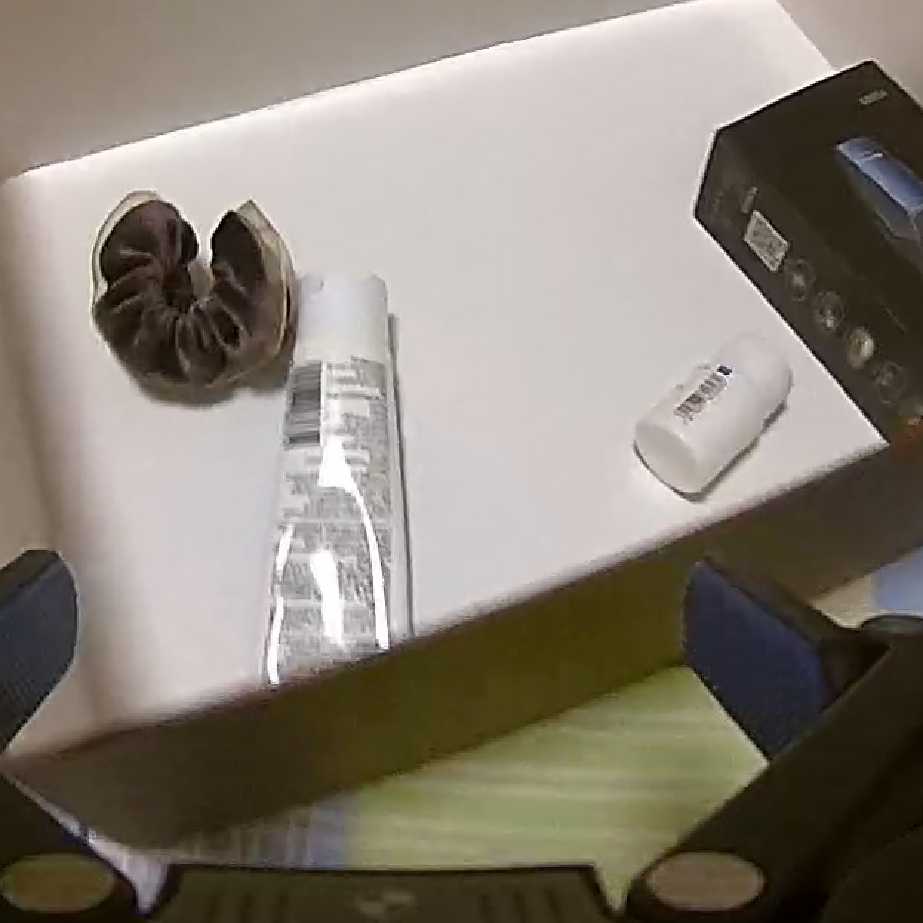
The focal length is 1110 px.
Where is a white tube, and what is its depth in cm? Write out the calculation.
Pixel: (338, 553)
Edge pixels: (280, 480), (402, 480)
Span in pixels = 402 − 280 = 122 px
Real span ≈ 3.3 cm
Distance from the camera = focal length × real span / span in pixels = 1110 × 3.3 / 122 = 30.0 cm
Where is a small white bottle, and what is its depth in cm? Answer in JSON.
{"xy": [717, 405], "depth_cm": 30.5}
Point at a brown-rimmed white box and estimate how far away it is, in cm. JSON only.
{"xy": [470, 37], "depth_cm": 40.4}
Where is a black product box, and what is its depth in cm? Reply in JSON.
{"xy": [865, 225], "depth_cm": 31.2}
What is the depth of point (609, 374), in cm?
33.5
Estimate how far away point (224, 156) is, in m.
0.386
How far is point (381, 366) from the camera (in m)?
0.313
